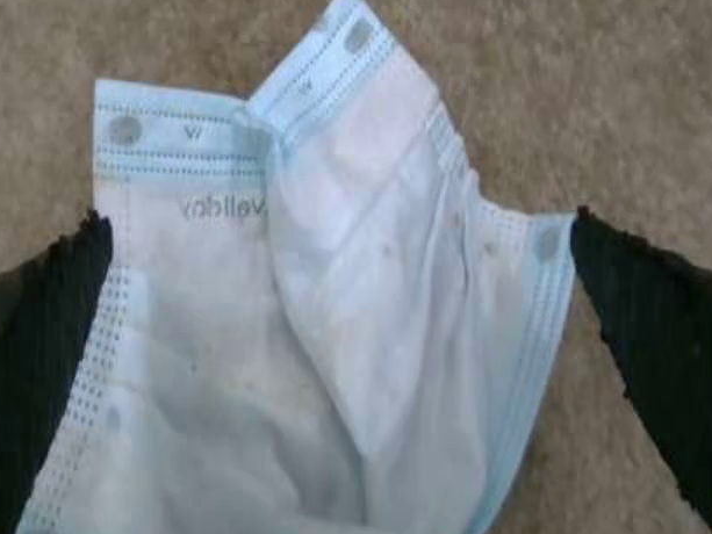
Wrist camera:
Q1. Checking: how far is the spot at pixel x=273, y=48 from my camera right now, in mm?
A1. about 165 millimeters

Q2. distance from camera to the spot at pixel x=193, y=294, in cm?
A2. about 13.2 centimeters

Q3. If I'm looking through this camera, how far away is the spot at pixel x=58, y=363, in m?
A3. about 0.095 meters

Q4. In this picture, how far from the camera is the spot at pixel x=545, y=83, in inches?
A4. about 7.1 inches

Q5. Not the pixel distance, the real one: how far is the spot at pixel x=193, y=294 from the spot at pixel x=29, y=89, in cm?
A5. about 6.6 centimeters

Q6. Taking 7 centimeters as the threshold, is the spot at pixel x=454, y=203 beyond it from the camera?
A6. yep

